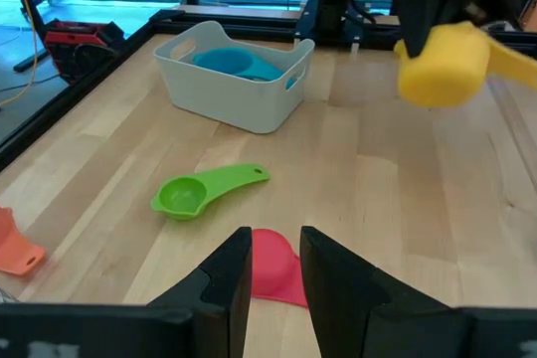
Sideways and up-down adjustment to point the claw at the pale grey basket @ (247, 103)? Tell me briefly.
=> Go 0.8 centimeters left and 1.0 centimeters up.
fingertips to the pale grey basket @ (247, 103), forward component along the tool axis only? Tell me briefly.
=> Estimated 31.2 centimeters.
